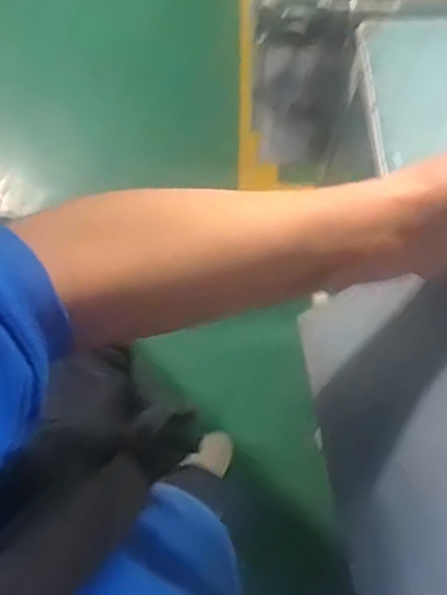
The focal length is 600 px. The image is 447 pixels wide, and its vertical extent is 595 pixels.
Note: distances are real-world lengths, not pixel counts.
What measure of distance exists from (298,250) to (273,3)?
56.9 centimetres

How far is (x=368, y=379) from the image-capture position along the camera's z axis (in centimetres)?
33.9

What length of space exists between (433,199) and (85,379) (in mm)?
315

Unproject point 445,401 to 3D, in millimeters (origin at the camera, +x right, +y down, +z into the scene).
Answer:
(109, 49, 294)

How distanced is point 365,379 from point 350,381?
12mm

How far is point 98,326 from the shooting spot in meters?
0.28

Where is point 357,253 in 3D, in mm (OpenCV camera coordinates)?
(60, -21, 258)

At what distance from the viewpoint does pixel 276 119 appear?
0.93 metres

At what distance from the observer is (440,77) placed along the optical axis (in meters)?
0.69

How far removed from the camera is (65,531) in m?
0.27

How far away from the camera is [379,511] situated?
13.12 inches

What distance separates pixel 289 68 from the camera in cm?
84.1

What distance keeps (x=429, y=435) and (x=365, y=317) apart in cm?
7.2

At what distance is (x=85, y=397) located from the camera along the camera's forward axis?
0.46m

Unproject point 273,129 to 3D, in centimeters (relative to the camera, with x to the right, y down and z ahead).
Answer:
(8.3, -27.9, 94.1)

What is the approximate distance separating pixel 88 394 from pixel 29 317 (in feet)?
0.73

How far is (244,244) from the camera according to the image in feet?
0.83
